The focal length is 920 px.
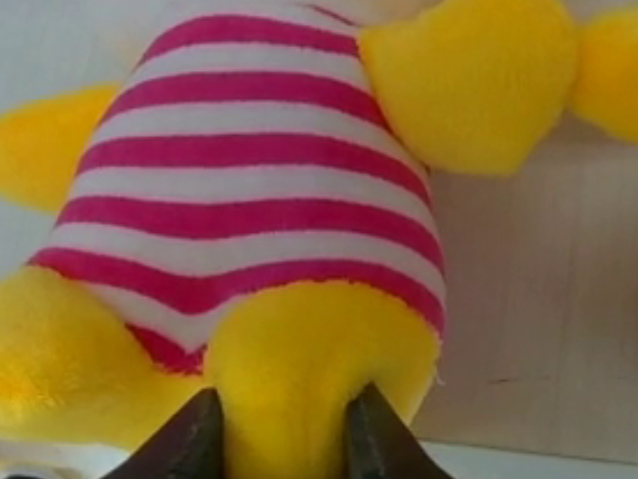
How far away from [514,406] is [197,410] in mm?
90

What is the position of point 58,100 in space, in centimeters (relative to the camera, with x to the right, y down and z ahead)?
(-5.8, -3.1, 20.6)

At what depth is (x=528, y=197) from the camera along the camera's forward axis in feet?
0.687

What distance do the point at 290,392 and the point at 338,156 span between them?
0.043 m

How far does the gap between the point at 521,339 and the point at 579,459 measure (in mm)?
28

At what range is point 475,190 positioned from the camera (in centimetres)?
21.5

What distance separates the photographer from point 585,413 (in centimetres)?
18.9

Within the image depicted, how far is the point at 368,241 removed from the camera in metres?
0.148

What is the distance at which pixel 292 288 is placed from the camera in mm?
141

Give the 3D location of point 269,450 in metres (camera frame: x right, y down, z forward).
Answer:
(-0.007, 0.030, 0.127)

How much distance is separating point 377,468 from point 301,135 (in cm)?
6.7

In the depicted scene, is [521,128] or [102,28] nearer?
[521,128]

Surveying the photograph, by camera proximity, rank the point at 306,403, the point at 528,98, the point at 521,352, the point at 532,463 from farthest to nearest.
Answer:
the point at 532,463 → the point at 521,352 → the point at 528,98 → the point at 306,403

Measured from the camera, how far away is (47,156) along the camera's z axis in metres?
0.202

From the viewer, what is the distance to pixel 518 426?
0.635ft

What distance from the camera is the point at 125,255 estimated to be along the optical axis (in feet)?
0.511

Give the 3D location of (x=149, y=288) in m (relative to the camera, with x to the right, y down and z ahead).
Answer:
(-0.028, 0.008, 0.153)

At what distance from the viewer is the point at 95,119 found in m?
0.196

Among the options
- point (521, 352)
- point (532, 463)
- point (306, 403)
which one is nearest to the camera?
point (306, 403)

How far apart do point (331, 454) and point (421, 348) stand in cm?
2.7

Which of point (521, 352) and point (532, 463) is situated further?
point (532, 463)

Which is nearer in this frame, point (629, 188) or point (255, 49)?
point (255, 49)

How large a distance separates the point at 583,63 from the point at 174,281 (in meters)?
0.077
